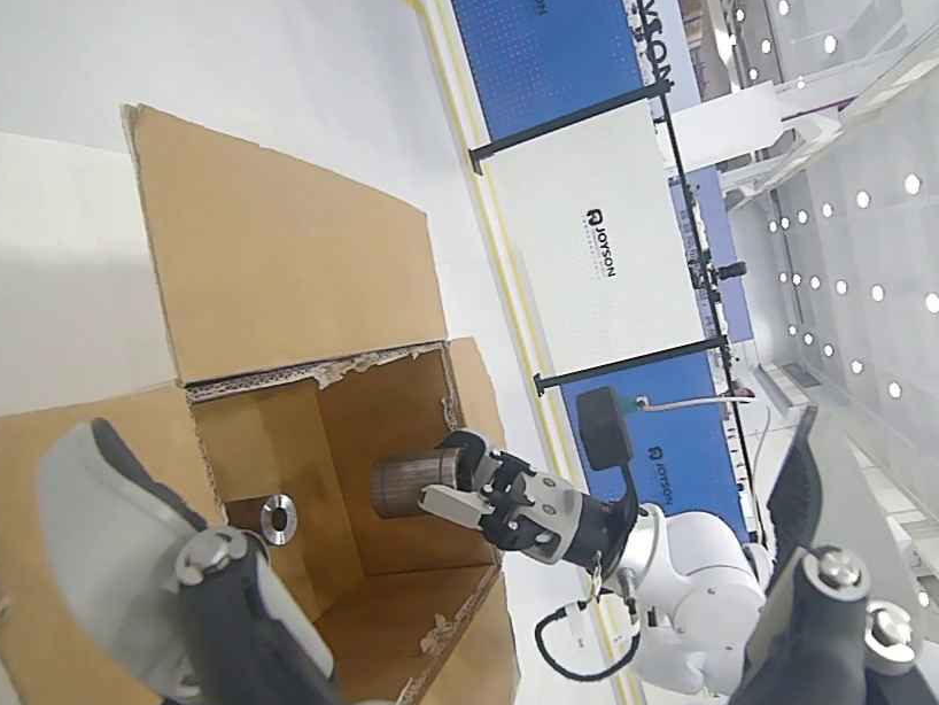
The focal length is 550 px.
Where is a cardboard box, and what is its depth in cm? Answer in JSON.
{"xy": [299, 284], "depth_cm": 30.8}
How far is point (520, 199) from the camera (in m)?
3.123
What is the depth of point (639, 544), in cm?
42.4
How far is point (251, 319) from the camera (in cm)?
27.2
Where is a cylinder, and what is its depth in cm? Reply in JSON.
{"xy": [401, 478], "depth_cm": 42.3}
